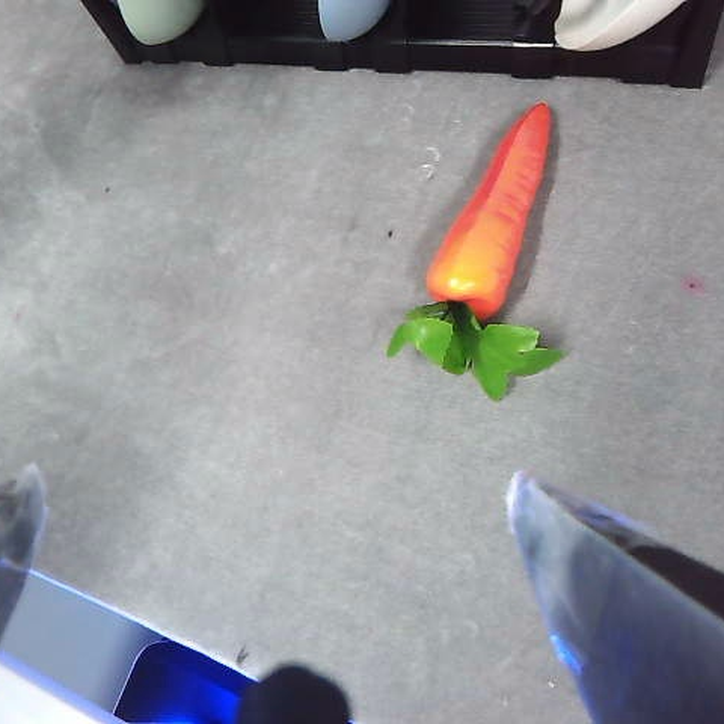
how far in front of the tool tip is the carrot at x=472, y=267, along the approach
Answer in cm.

21.8 cm

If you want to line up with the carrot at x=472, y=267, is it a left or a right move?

Right

